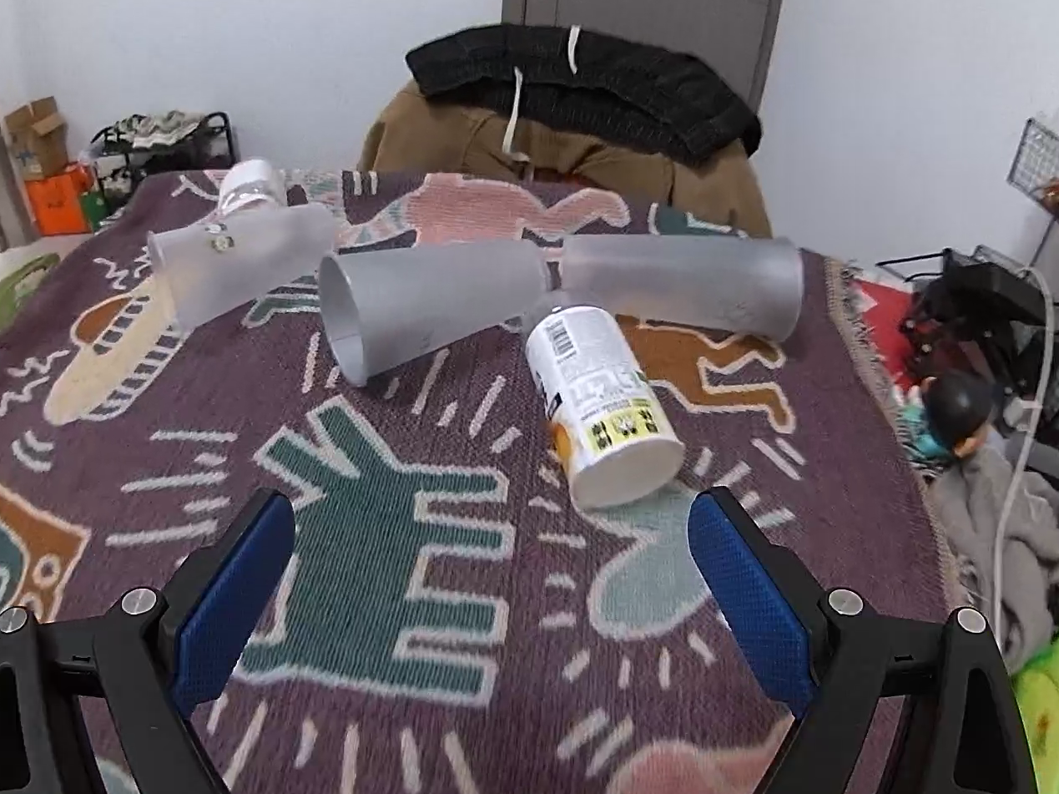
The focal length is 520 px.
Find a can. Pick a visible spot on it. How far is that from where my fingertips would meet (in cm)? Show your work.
Where the fingertips would meet: at (493, 491), depth ≈ 12.9 cm
Can: at (603, 412), depth ≈ 24.6 cm
Forward = object depth - fingertip depth = 24.6 - 12.9 = 11.7 cm
Right of the fingertips ≈ 5.5 cm
Down from the fingertips ≈ -0.6 cm
Straight-line distance = √(forward² + right² + down²) = √(11.7² + 5.5² + (-0.6)²) = 12.9 cm
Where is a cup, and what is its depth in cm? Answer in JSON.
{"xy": [432, 311], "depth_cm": 30.9}
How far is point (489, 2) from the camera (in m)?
1.33
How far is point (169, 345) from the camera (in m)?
0.34
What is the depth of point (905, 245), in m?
0.74
